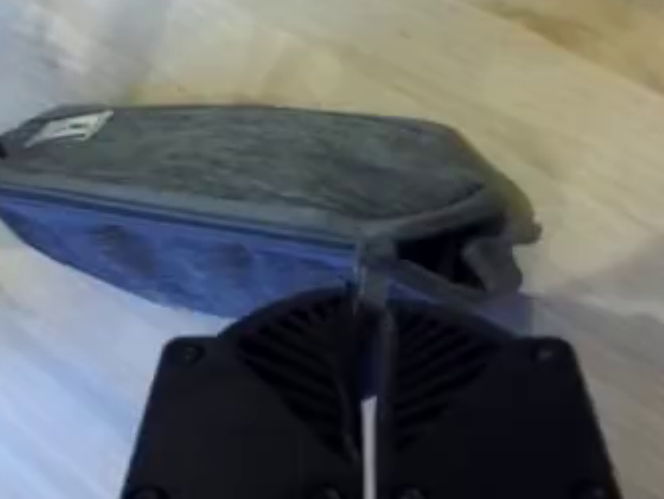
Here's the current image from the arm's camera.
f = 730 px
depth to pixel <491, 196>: 23 centimeters.
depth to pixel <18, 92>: 38 centimeters.
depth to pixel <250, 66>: 33 centimeters.
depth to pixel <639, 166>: 27 centimeters.
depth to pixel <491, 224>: 24 centimeters.
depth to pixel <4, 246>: 39 centimeters.
